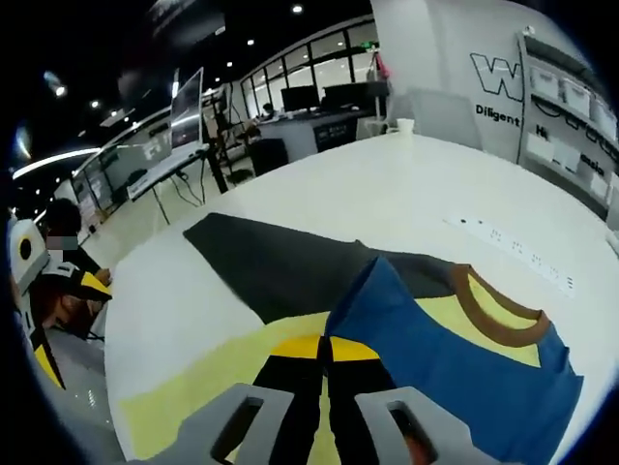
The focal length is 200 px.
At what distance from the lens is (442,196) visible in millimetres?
329

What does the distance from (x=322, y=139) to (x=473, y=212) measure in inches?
76.21

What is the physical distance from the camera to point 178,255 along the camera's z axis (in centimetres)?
30.2

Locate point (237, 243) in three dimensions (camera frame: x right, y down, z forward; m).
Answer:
(-0.128, 0.001, 0.297)

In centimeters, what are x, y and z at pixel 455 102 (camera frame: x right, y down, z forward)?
(71.5, -75.2, 72.7)

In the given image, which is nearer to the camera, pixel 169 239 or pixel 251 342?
pixel 251 342

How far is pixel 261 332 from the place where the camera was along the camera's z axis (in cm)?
17.5

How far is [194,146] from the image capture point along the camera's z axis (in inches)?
17.70

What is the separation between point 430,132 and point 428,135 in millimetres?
24

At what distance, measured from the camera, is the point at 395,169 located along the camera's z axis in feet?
1.460

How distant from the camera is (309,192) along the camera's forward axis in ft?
1.298

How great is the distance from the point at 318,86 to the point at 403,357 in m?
4.460

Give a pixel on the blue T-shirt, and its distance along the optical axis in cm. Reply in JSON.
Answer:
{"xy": [455, 372], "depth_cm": 11.7}

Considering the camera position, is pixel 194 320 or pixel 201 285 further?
pixel 201 285

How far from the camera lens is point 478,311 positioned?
150 millimetres

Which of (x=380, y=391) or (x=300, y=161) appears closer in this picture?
(x=380, y=391)

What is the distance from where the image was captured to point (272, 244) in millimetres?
280

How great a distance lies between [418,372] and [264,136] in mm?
2898
